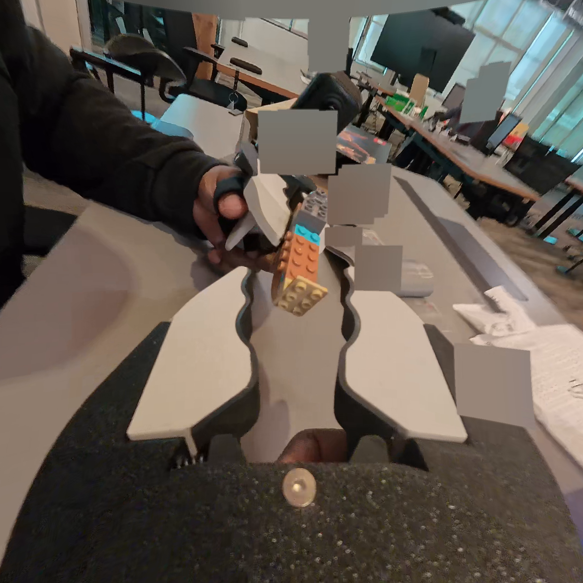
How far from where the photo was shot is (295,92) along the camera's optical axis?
65.15 inches

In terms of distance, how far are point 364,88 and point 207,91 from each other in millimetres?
2955

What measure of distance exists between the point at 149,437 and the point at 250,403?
0.02 metres

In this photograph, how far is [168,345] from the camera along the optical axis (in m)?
0.08

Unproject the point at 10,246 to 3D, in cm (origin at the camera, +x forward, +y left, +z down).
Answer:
(23.5, 22.5, -3.7)

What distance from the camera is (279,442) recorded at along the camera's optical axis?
0.679 ft

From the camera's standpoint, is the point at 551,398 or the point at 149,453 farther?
the point at 551,398

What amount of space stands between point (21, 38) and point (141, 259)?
21.5cm

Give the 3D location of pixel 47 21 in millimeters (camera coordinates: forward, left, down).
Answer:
(2546, 2118, -2373)

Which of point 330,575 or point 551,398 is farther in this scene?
point 551,398

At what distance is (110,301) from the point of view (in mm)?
244

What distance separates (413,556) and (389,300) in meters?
0.07

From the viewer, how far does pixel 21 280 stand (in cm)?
25.0

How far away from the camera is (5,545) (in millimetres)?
138

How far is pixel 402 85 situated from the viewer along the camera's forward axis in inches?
193.06

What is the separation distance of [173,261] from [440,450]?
29.1 centimetres

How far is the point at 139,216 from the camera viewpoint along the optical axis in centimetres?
32.6

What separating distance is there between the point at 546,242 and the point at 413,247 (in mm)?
4992

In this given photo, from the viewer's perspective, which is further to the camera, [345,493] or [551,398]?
[551,398]

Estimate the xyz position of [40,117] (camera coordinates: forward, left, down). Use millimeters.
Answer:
(291, 249, -174)

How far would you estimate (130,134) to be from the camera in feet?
1.01
